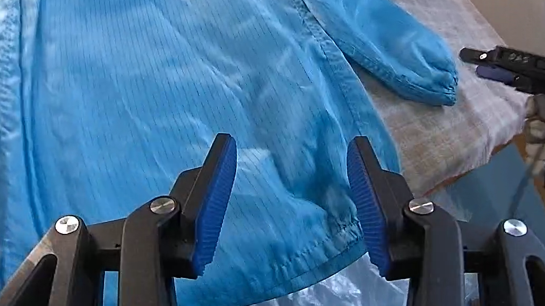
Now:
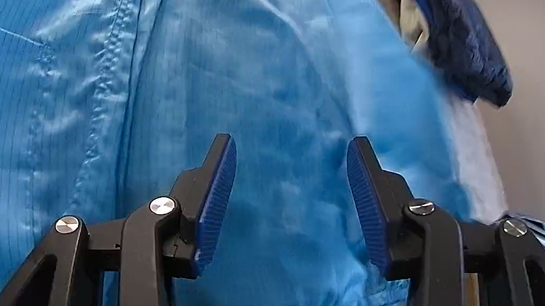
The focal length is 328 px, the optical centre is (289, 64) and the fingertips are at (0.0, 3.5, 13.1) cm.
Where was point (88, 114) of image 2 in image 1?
[1, 156]
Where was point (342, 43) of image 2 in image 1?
out of view
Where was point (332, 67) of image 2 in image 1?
[222, 8]
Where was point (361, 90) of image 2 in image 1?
[262, 17]
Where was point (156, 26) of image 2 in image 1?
[36, 58]
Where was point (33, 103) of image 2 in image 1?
out of view
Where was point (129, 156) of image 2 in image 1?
[38, 175]
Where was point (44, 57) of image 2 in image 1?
out of view
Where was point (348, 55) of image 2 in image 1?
out of view
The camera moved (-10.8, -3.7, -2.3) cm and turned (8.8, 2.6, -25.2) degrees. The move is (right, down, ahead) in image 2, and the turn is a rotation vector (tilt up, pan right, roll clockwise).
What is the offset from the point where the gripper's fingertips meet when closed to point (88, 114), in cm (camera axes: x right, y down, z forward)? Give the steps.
Match in image 1: (1, 156)
Lens distortion: too large to triangulate
Depth ≈ 17.4 cm
Right of the camera ≈ -12.4 cm
Down from the camera ≈ 3.1 cm
Offset = (right, down, depth) - fingertips = (-12.4, 3.1, 17.4) - (0.0, 3.5, 13.1) = (-12.4, -0.4, 4.3) cm
Between the fingers? no
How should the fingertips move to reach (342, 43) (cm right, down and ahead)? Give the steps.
Match in image 1: out of view, so can't triangulate
Depth ≈ 37.6 cm
Right of the camera = (x - centre x) × depth / focal length = (342 - 289) × 37.6 / 328 = 6.1 cm
Down from the camera = (y - centre y) × depth / focal length = (43 - 64) × 37.6 / 328 = -2.4 cm
Offset = (right, down, depth) - fingertips = (6.1, -2.4, 37.6) - (0.0, 3.5, 13.1) = (6.1, -5.9, 24.5) cm
Between the fingers? no
